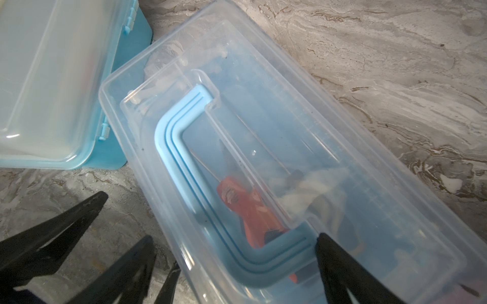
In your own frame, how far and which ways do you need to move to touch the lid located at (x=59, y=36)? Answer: Left 18.8 centimetres; up 10.8 centimetres; forward 14.5 centimetres.
